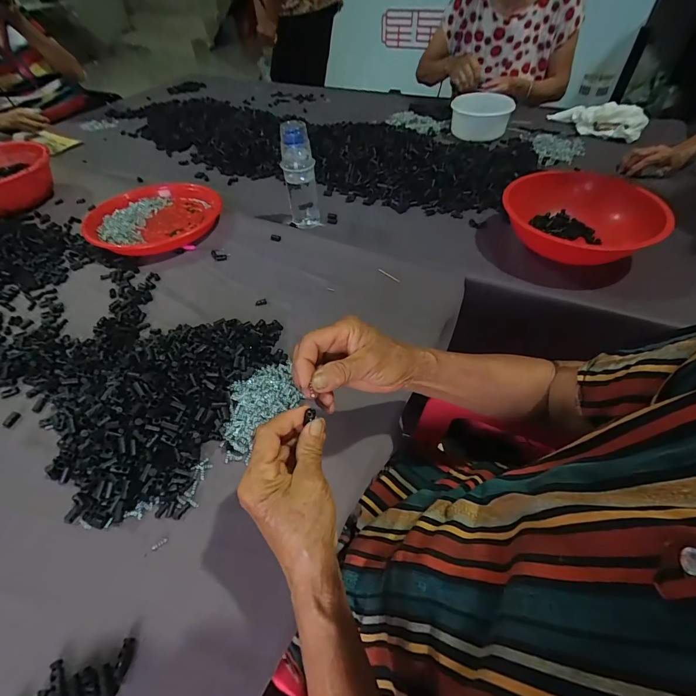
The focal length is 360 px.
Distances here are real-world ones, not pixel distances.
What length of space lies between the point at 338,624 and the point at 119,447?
29.1 cm

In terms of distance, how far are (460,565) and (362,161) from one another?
832 mm

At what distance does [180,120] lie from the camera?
1.068m

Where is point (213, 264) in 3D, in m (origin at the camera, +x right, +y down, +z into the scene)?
(-0.243, -0.151, 0.645)

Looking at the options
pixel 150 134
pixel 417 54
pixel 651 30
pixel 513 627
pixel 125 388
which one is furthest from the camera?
pixel 417 54

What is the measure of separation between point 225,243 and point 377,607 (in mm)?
617

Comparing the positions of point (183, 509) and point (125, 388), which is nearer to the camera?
point (183, 509)

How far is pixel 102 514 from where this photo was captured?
365mm

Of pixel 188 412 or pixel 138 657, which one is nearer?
pixel 138 657

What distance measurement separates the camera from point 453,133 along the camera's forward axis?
961 millimetres

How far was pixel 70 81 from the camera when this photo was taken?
52.35 inches

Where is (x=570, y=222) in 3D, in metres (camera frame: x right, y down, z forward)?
(0.414, -0.233, 0.663)

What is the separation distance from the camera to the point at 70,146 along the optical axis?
106.1 centimetres

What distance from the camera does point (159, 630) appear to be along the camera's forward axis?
1.015ft

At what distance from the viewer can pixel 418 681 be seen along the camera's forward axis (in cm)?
27.5

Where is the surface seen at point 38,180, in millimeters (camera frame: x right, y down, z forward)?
(-646, -350, 746)

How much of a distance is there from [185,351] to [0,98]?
1.504 meters

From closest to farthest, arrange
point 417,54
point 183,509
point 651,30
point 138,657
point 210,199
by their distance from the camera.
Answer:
point 138,657, point 183,509, point 210,199, point 651,30, point 417,54

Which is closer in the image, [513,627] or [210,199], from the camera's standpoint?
[513,627]

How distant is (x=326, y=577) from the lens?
23.6 centimetres

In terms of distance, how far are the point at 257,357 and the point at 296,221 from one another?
1.310ft

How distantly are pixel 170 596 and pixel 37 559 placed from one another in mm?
140

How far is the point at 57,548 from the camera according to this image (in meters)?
0.349
